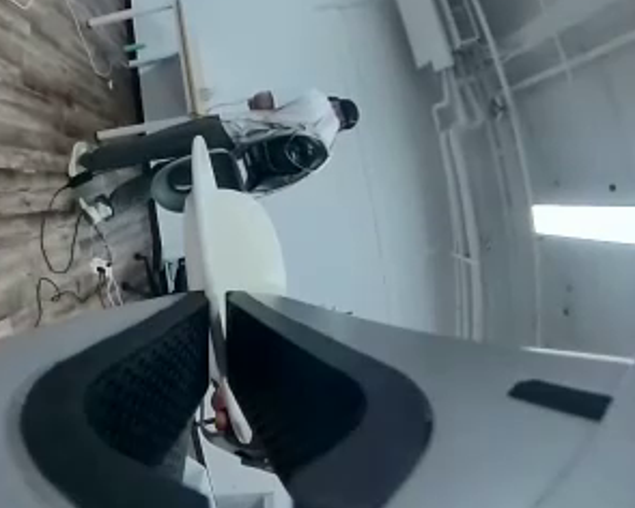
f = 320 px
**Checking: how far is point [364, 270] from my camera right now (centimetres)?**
I'd estimate 331.1 centimetres.

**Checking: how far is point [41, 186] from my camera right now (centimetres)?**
I'd estimate 111.8 centimetres.

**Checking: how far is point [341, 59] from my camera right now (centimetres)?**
I'd estimate 281.4 centimetres.

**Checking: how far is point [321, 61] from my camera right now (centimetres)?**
I'd estimate 277.4 centimetres.

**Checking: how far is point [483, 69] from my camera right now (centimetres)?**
I'd estimate 256.1 centimetres.

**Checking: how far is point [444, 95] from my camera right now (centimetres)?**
I'd estimate 271.7 centimetres.

